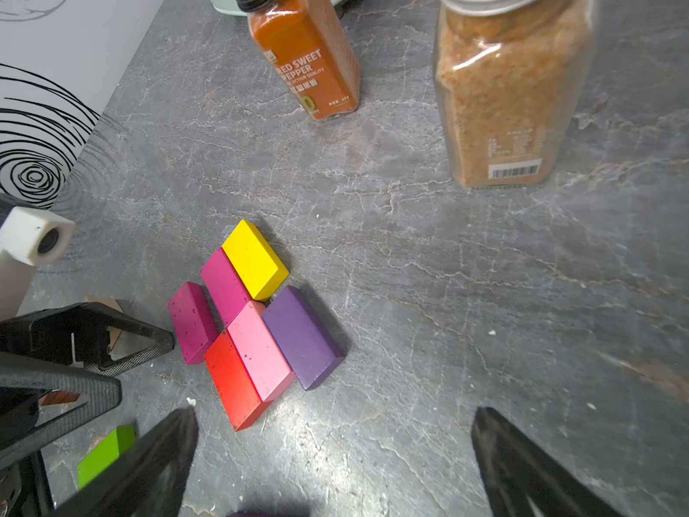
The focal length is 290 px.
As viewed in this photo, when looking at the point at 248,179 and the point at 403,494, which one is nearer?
the point at 403,494

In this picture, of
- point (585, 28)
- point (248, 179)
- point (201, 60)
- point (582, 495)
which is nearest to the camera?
point (582, 495)

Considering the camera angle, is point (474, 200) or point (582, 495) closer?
point (582, 495)

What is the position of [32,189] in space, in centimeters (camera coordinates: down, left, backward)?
(-11.3, 55.0, -48.9)

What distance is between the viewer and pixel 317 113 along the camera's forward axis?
23.3 cm

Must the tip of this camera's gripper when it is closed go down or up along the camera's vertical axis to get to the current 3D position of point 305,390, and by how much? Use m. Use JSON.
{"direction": "down", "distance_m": 0.026}

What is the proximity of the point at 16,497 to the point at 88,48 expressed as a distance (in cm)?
59.3

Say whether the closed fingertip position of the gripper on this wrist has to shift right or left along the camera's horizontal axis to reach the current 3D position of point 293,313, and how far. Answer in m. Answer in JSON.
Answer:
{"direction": "left", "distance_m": 0.032}

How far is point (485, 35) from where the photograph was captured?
9.8 centimetres

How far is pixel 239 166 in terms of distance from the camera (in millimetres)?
278

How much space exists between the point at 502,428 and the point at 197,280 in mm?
259

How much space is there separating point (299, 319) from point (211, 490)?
0.136 m

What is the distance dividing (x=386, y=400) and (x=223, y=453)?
132mm

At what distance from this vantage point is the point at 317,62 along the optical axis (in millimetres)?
189

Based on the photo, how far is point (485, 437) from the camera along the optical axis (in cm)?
9.4

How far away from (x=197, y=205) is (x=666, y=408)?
1.143 feet

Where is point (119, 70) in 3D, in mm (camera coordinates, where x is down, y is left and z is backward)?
(-314, 404, -502)

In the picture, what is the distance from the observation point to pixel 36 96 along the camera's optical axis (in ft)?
1.472

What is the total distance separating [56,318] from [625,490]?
1.170 feet

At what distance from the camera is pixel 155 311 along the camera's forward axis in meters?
0.281

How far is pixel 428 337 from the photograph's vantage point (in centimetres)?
16.9

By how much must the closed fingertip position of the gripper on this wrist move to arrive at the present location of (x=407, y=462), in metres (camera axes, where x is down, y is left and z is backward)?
(0.053, -0.037, -0.063)

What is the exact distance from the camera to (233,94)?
1.023ft

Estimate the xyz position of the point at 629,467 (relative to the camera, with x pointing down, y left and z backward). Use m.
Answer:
(0.081, -0.118, -0.125)

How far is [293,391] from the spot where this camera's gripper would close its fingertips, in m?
0.111

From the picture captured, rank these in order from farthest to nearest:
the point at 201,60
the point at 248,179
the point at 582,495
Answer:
the point at 201,60
the point at 248,179
the point at 582,495

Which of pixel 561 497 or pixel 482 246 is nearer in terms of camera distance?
pixel 561 497
